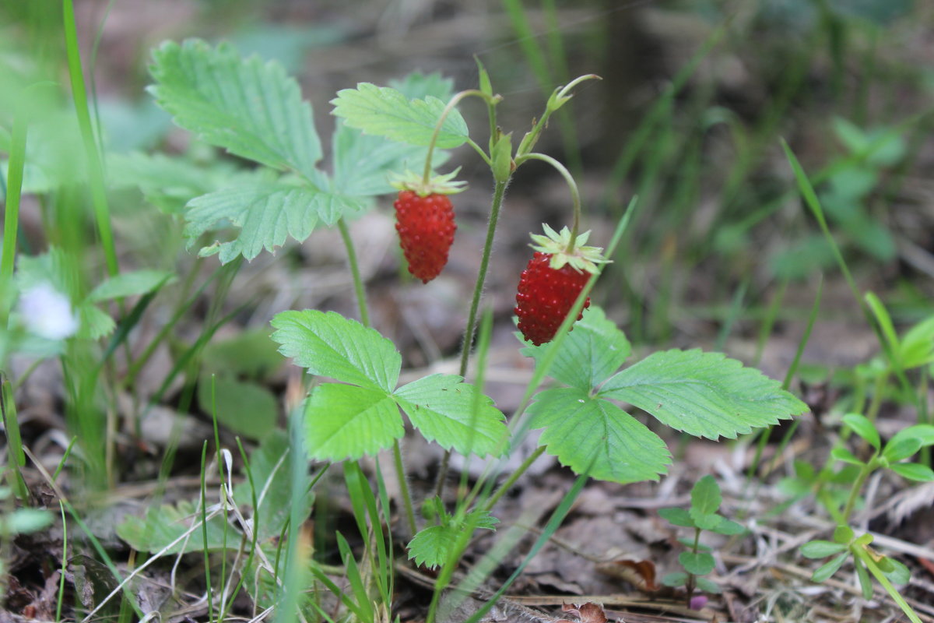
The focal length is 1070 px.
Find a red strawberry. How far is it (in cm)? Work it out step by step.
Position in the image: (553, 283)
Endpoints: (528, 340), (582, 234)
Apparent size = sqrt((582 - 528)**2 + (340 - 234)**2) = 119 px
Actual size ~ 1.8 cm
Distance = focal length * actual size / apparent size = 1070 * 1.8 / 119 = 16.2 cm
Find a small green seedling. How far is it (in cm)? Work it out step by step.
Position in the image: (696, 548)
Endpoints: (688, 603), (709, 474)
Apparent size = sqrt((709 - 688)**2 + (603 - 474)**2) = 131 px
Actual size ~ 2.1 cm
Distance = focal length * actual size / apparent size = 1070 * 2.1 / 131 = 17.2 cm
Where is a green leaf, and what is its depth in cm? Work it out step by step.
Position in the image: (704, 392)
Endpoints: (604, 383), (806, 409)
Apparent size = sqrt((806 - 604)**2 + (409 - 383)**2) = 204 px
Actual size ~ 3.2 cm
Distance = focal length * actual size / apparent size = 1070 * 3.2 / 204 = 16.8 cm
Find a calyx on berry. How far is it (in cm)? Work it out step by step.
Position in the image: (429, 183)
Endpoints: (389, 182), (466, 184)
Apparent size = sqrt((466 - 389)**2 + (184 - 182)**2) = 77 px
Actual size ~ 1.1 cm
Distance = focal length * actual size / apparent size = 1070 * 1.1 / 77 = 15.3 cm
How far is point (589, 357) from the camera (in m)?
0.174
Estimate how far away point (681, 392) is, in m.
0.167
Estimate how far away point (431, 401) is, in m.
0.158
